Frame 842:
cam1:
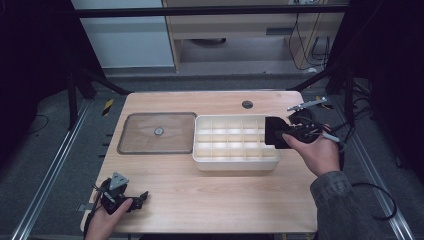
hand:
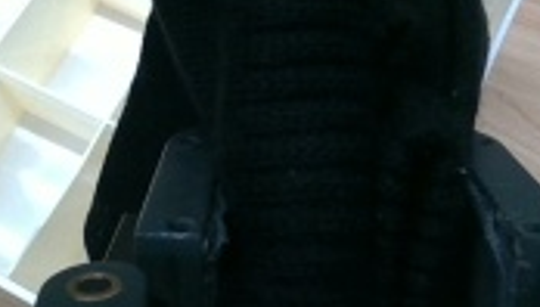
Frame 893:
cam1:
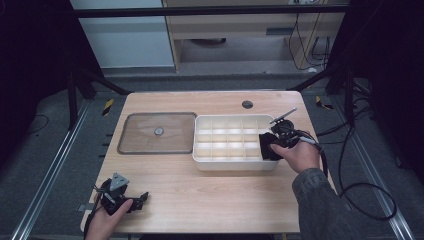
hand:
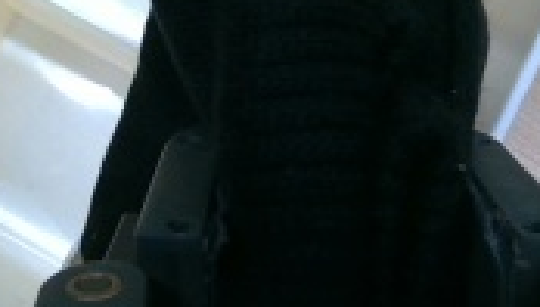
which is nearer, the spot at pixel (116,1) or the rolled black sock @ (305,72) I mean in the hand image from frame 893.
the rolled black sock @ (305,72)
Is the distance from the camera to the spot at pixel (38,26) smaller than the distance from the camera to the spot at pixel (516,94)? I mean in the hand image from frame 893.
no
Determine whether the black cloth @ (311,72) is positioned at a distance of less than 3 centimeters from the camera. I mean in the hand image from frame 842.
no
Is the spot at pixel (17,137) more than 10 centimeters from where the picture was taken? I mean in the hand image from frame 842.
yes
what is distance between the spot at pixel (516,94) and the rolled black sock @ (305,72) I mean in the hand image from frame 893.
Straight line: 5.0 centimeters.
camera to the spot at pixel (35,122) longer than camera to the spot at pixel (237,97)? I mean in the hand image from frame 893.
yes
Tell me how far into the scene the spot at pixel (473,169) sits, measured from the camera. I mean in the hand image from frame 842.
8.5 centimeters from the camera.
